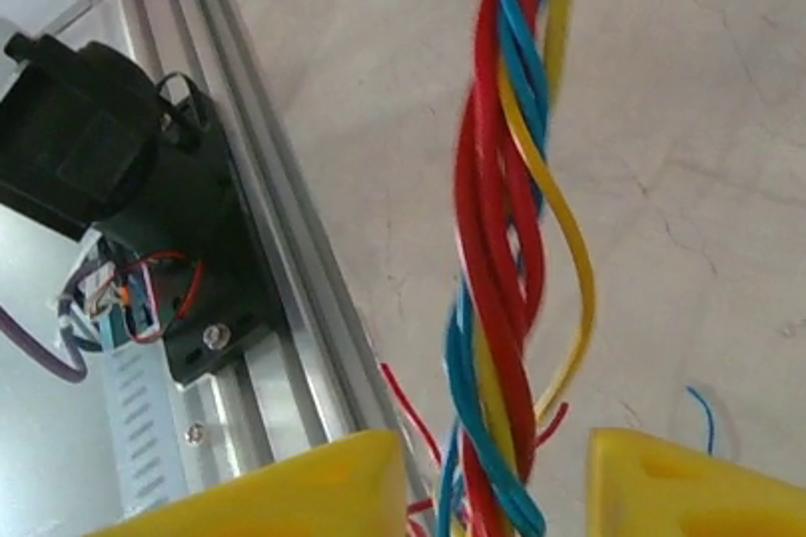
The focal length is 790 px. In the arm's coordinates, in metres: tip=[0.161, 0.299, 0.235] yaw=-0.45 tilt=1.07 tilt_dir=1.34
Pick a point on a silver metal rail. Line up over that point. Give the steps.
Silver metal rail: at (294, 294)
Spot straight below the gripper: (502, 475)
Error right in the image ≈ -0.203 m
Error up in the image ≈ 0.151 m
Image right, in the arm's axes = (cos(yaw), sin(yaw)) = (cos(-0.45), sin(-0.45)) = (0.900, -0.435)
Image up, in the arm's axes = (-sin(yaw), cos(yaw)) = (0.435, 0.900)
Move = error right * image right + error up * image up = -0.203 * (0.900, -0.435) + 0.151 * (0.435, 0.900) = (-0.117, 0.224) m
Goal = tip + move = (0.161, 0.299) + (-0.117, 0.224) = (0.044, 0.523) m
Distance to move = sqrt((-0.117)^2 + 0.224^2) = 0.253 m
Lined up already (within 0.02 m)? 0.253 >= 0.02, so no
